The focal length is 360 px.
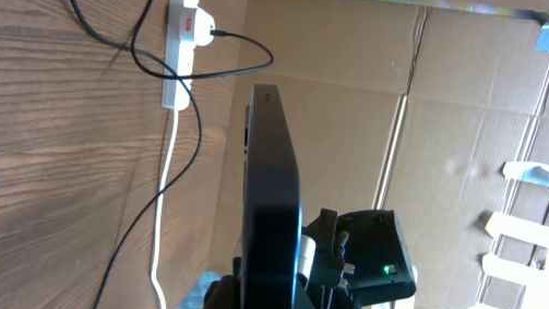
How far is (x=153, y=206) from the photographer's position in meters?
0.577

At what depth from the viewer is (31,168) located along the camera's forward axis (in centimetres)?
30.4

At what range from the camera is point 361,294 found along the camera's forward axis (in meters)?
0.292

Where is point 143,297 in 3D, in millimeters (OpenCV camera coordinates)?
(-230, 251, 598)

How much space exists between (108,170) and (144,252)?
20.3 centimetres

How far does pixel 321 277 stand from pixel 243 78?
2.679ft

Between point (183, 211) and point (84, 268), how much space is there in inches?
13.07

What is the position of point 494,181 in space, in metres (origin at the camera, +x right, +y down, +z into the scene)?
(0.545, 0.069, 0.912)

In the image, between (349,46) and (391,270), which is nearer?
(391,270)

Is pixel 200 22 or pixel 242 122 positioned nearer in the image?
pixel 200 22

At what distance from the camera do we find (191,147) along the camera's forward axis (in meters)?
0.714

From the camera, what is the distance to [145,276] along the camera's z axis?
1.947 ft

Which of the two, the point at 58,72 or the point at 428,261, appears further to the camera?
the point at 428,261

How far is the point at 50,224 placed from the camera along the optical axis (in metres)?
0.340

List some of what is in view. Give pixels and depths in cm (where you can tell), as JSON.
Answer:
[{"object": "phone", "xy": [271, 190], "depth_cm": 6.1}, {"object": "cord", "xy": [157, 223]}]

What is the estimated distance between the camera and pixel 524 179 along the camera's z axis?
2.960 feet

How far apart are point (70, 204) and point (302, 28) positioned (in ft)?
2.401

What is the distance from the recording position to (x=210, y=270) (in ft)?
3.427
